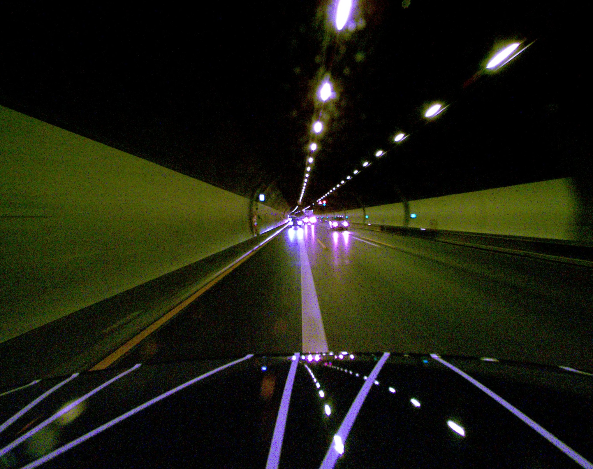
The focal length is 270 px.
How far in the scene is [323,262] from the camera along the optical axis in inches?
376

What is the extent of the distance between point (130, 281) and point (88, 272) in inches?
42.3

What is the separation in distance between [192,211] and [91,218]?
483cm

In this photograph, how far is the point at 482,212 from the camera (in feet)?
60.8

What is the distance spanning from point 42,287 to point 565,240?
18209 mm

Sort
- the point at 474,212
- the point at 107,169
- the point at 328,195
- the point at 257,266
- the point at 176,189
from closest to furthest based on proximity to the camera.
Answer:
the point at 107,169 < the point at 176,189 < the point at 257,266 < the point at 474,212 < the point at 328,195

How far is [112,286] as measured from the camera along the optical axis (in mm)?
5365

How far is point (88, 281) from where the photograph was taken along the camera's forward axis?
4.83 m

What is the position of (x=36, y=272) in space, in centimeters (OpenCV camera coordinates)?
(-383, 55, 396)

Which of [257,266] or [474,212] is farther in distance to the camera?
[474,212]

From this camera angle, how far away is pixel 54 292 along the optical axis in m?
4.17

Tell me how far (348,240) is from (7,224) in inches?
593

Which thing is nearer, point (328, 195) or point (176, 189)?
point (176, 189)

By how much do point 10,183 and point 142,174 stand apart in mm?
2954

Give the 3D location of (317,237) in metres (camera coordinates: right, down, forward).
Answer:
(1.61, 0.20, 20.29)

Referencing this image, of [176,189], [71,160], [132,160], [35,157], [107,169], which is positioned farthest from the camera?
[176,189]

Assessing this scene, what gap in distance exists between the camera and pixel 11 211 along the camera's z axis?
366cm

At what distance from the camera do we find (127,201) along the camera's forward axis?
241 inches

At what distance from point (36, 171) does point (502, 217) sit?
69.7 feet

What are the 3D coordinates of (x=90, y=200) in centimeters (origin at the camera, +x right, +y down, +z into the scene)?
(-390, -64, 502)

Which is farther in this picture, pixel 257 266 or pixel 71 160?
pixel 257 266

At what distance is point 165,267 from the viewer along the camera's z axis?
24.3 feet

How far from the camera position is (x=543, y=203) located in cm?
1386
